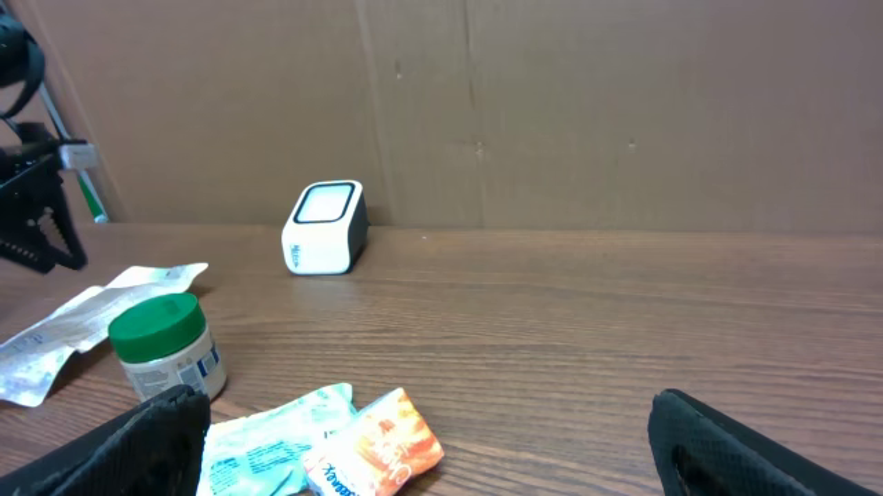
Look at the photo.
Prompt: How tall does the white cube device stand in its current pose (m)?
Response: Approx. 0.086 meters.

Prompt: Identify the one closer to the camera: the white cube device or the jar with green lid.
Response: The jar with green lid.

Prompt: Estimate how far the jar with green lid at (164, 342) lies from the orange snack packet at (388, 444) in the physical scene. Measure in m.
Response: Approx. 0.196 meters.

